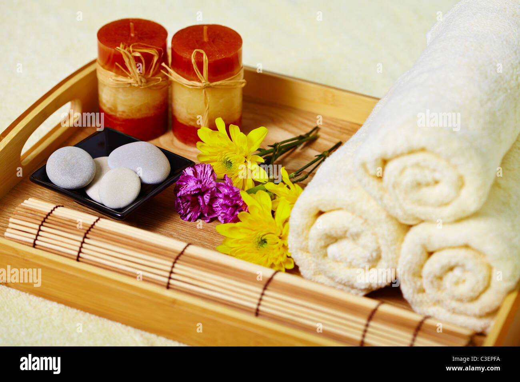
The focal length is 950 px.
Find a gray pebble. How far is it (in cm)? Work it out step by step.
Pixel: (141, 161)
Edges: (112, 151), (169, 170)
Span in pixels = √((169 - 112)² + (170 - 151)²) = 60 px
Real span ≈ 5.5 cm
Distance from the camera = focal length · real span / span in pixels = 950 · 5.5 / 60 = 87.1 cm
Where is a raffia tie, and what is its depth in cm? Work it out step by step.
Pixel: (205, 81)
Edges: (161, 70), (243, 86)
Span in pixels = √((243 - 161)² + (86 - 70)²) = 84 px
Real span ≈ 8.1 cm
Distance from the camera = focal length · real span / span in pixels = 950 · 8.1 / 84 = 91.6 cm
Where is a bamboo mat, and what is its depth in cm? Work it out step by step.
Pixel: (227, 278)
Edges: (12, 216), (467, 343)
Span in pixels = √((467 - 12)² + (343 - 216)²) = 472 px
Real span ≈ 38.1 cm
Distance from the camera = focal length · real span / span in pixels = 950 · 38.1 / 472 = 76.7 cm
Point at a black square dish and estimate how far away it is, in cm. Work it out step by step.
Pixel: (104, 149)
Edges: (31, 176), (193, 164)
Span in pixels = √((193 - 31)² + (176 - 164)²) = 162 px
Real span ≈ 15.1 cm
Distance from the camera = focal length · real span / span in pixels = 950 · 15.1 / 162 = 88.5 cm
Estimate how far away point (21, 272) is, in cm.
81.0
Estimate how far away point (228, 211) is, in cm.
85.0
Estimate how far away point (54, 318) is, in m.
0.806
